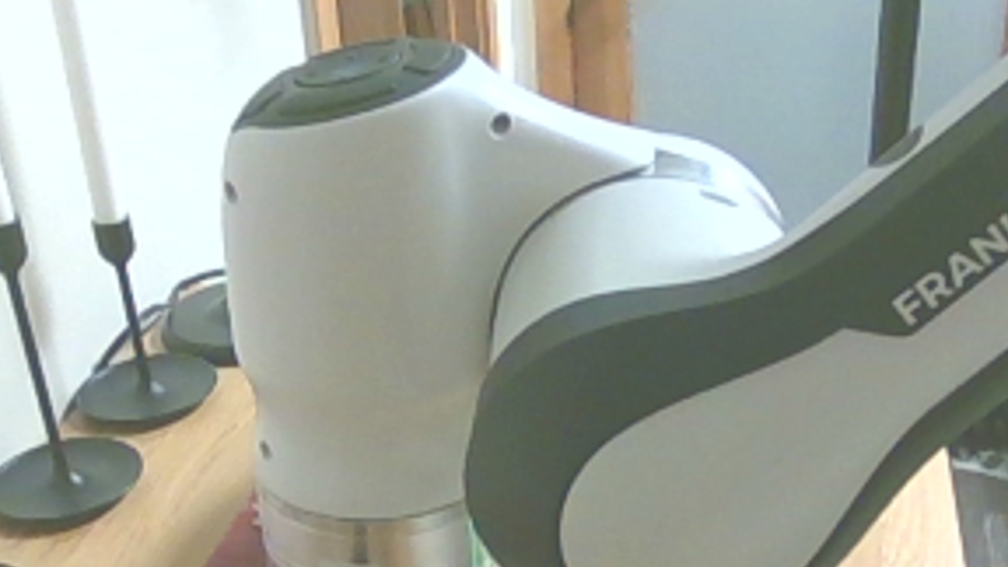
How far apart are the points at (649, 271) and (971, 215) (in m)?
0.077
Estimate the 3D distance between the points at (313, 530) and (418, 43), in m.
0.151
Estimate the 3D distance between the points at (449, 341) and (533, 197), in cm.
4.8
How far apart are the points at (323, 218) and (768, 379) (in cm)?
13.5
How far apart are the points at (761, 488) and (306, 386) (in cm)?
14.7
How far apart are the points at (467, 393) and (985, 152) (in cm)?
17.1
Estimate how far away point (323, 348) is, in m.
0.397
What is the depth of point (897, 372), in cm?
31.5
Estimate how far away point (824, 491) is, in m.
0.322
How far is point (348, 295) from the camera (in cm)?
38.8
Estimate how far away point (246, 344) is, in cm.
41.6
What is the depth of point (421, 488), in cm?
42.4
